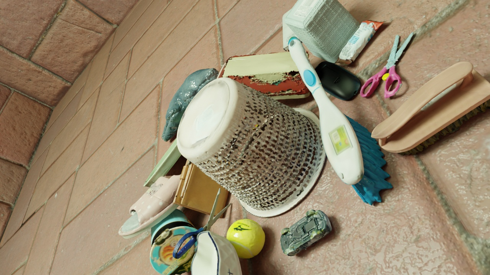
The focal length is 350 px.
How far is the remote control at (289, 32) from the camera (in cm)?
83.2
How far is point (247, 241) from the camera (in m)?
0.56
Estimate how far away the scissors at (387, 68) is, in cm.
58.2
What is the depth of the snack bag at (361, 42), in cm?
64.2
